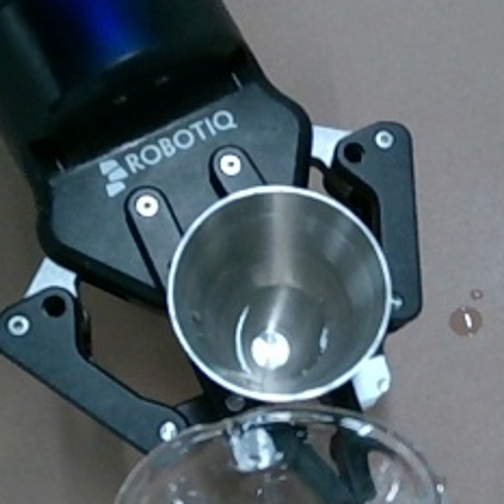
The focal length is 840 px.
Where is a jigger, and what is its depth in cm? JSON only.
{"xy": [277, 275], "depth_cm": 18.7}
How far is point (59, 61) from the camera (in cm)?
19.6
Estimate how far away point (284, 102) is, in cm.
22.4
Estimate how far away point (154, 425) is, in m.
0.204
